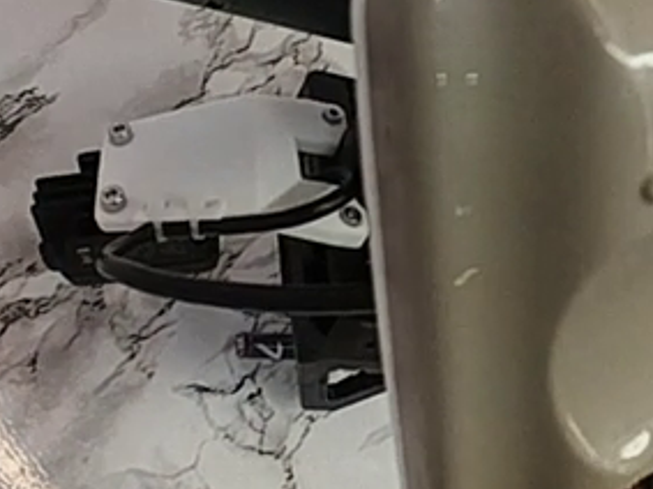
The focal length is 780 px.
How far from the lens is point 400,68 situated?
2.23 inches

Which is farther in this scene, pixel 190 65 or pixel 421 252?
pixel 190 65

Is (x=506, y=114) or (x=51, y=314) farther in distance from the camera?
(x=51, y=314)

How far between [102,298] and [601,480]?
24.8 centimetres

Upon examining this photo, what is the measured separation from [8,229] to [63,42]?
3.70 inches

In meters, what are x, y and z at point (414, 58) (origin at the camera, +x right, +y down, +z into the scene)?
(0.006, -0.014, 0.056)

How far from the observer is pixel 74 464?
0.863 feet

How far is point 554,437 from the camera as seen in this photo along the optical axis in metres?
0.07

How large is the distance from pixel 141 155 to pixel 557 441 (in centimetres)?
16.7

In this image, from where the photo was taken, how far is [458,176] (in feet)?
0.19

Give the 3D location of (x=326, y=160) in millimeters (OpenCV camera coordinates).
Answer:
(0, -23, 217)

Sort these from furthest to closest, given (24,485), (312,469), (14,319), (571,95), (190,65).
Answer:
(190,65) > (312,469) > (14,319) > (24,485) > (571,95)

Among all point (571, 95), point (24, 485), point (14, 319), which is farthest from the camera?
point (14, 319)

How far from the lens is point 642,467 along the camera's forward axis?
0.07m

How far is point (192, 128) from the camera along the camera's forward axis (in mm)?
218

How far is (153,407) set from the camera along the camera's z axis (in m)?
0.28

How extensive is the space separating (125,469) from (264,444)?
54mm

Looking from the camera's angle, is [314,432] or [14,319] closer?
[14,319]

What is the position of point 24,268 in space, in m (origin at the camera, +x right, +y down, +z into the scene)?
(-0.116, 0.012, 0.286)

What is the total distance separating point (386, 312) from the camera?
7.0 centimetres

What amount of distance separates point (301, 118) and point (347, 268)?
1.76 inches

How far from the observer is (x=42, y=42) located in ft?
1.07
